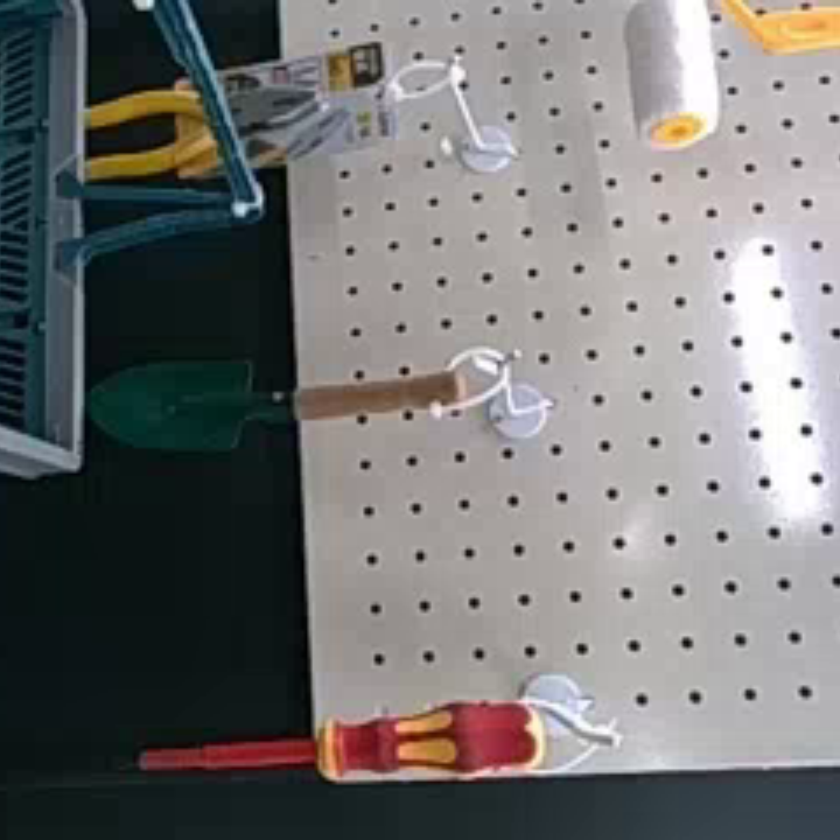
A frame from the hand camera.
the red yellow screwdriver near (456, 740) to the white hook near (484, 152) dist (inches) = 14.6
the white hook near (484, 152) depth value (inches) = 20.1
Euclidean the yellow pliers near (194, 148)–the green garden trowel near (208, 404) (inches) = 6.3
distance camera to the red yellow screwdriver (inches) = 13.3
